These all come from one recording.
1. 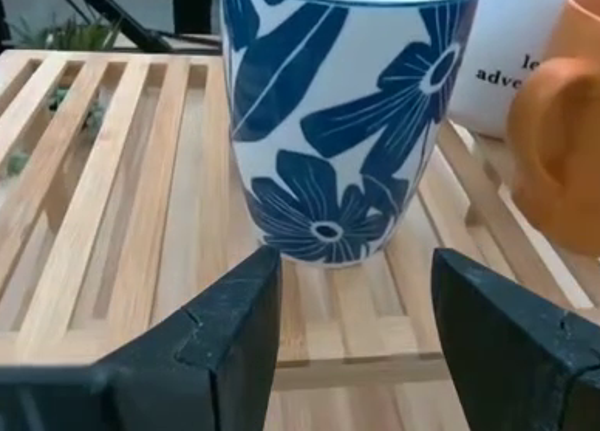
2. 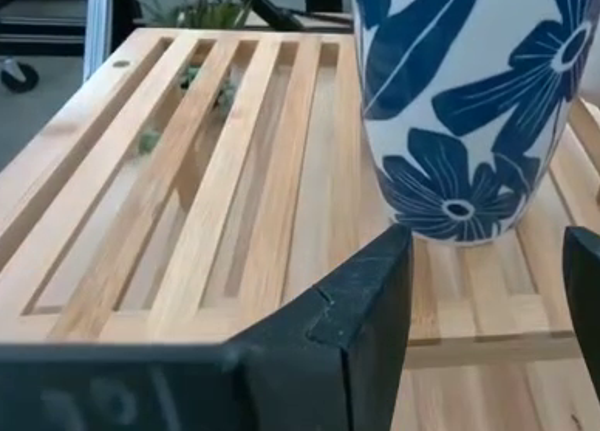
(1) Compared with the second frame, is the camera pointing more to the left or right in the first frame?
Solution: right
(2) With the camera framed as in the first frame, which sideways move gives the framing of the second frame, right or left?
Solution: left
